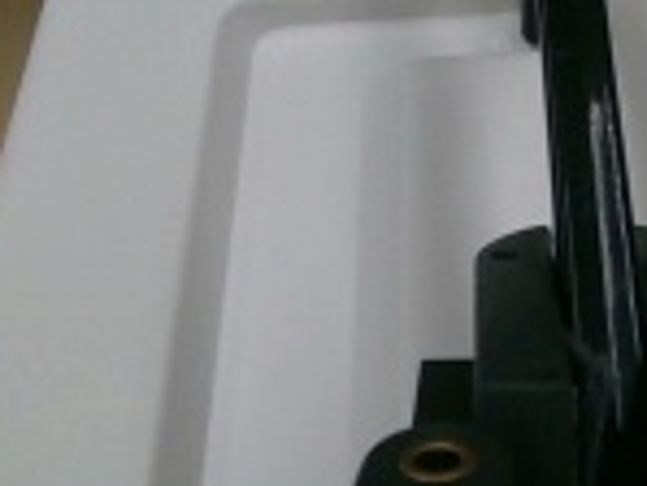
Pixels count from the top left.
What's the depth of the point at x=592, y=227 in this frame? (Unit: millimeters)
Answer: The point at x=592, y=227 lies at roughly 89 millimeters from the camera.
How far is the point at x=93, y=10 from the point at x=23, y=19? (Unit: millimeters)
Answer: As the crow flies, the point at x=93, y=10 to the point at x=23, y=19 is 204 millimeters.
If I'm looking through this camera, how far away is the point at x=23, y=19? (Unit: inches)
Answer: Along the camera's viewing axis, the point at x=23, y=19 is 15 inches out.
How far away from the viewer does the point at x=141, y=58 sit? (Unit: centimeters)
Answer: From the viewpoint of this photo, the point at x=141, y=58 is 19 centimeters away.
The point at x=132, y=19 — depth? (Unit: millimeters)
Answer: Looking through the camera, the point at x=132, y=19 is about 197 millimeters away.
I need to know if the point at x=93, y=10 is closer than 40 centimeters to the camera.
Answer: Yes
